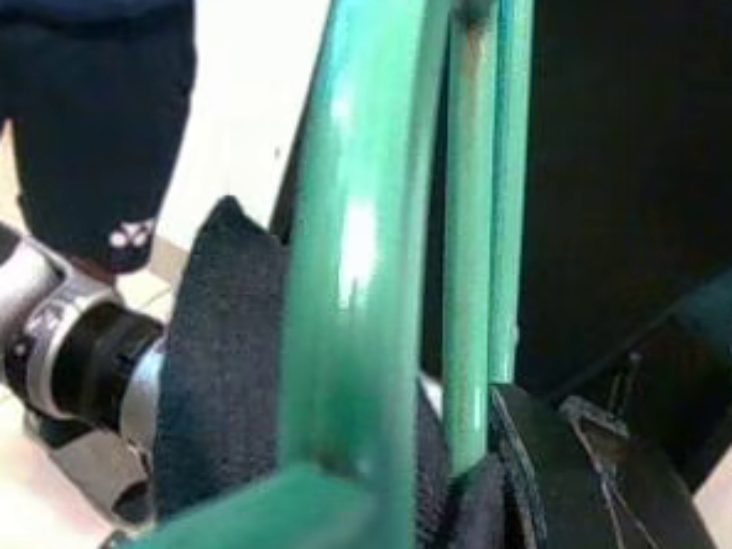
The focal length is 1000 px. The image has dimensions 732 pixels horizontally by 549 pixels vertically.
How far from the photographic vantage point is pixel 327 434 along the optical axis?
0.198 feet

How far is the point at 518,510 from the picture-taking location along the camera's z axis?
82mm

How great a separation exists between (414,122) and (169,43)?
105.9 cm

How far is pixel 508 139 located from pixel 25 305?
0.374 meters

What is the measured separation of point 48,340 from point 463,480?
0.389m

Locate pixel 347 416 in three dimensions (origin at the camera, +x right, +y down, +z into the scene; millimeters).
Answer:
(-1, 9, 60)

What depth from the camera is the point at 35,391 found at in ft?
1.505

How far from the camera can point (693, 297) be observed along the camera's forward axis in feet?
3.678

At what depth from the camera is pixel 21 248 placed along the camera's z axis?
18.00 inches

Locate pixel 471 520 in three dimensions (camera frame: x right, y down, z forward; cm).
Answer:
(0.8, 2.0, 8.0)

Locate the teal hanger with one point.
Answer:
(389,218)

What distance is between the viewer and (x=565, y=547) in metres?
0.078

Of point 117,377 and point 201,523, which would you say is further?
point 117,377

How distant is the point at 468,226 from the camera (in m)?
0.110

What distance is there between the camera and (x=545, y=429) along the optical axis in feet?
0.315

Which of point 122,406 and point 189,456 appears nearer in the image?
point 189,456
